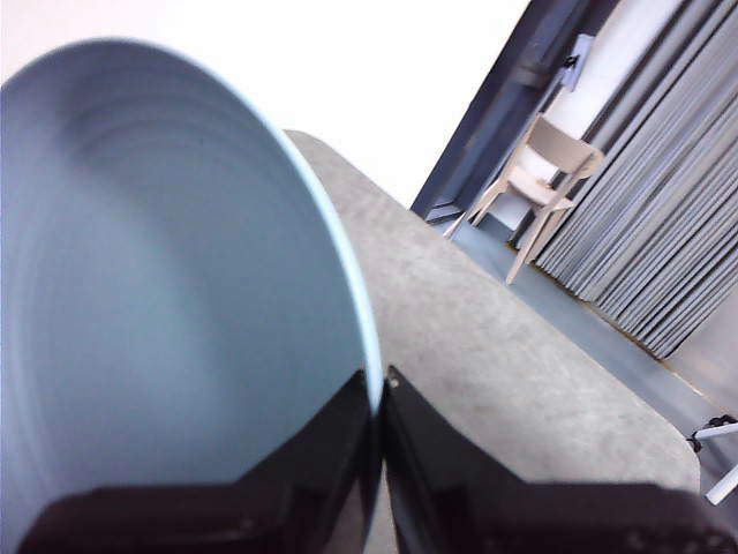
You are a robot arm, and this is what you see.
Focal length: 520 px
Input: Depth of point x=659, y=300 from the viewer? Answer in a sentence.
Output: I'd estimate 2.93m.
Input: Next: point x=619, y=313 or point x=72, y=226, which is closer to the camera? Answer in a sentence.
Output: Point x=72, y=226 is nearer the lens.
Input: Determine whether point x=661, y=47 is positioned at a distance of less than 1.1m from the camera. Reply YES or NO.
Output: NO
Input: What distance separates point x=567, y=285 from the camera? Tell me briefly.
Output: Roughly 3.17m from the viewpoint.
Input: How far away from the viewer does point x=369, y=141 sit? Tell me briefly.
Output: Roughly 1.13m.
